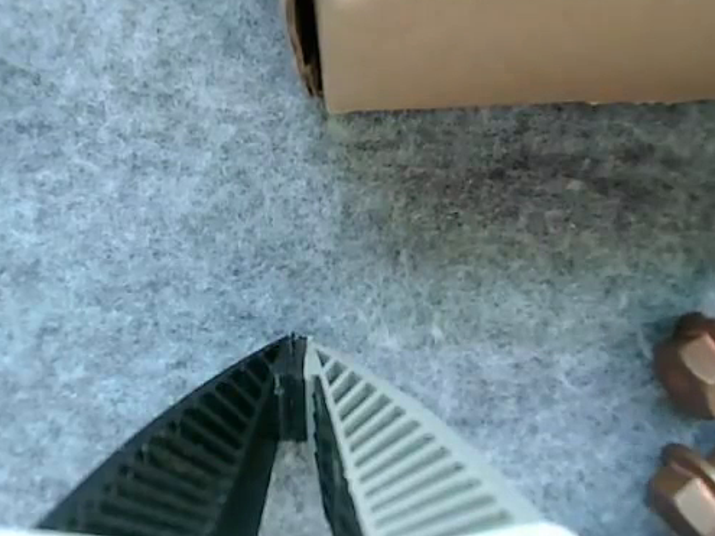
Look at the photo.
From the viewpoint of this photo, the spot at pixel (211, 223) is 4.8 in away.
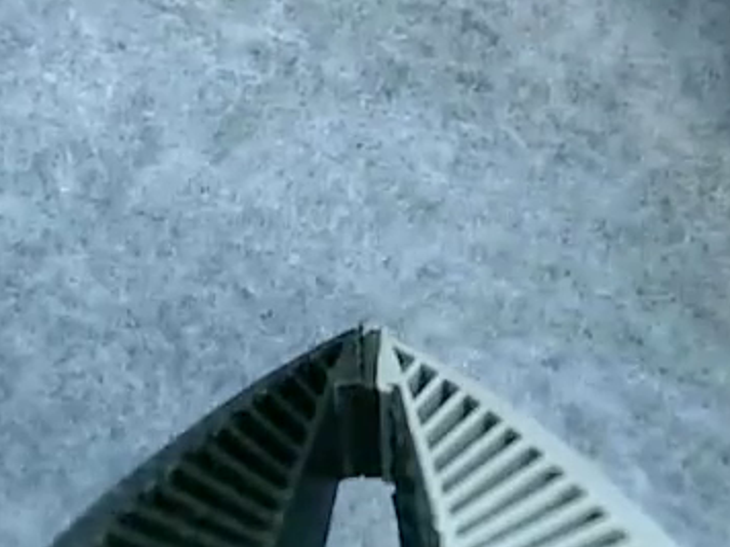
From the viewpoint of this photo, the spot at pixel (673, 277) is 6.2 in away.
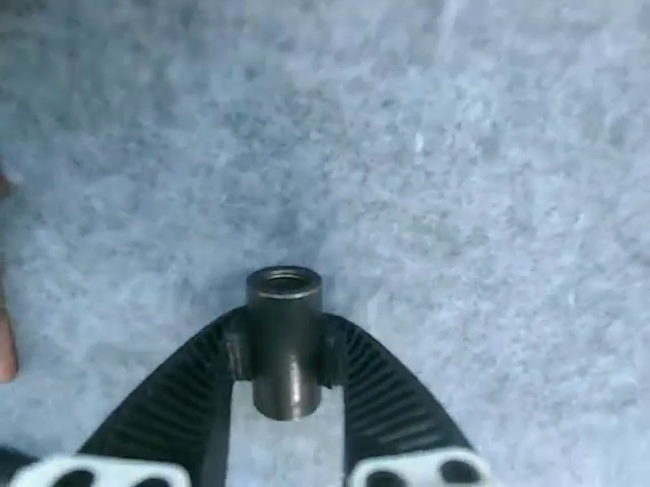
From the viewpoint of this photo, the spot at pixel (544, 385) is 5.6 in away.
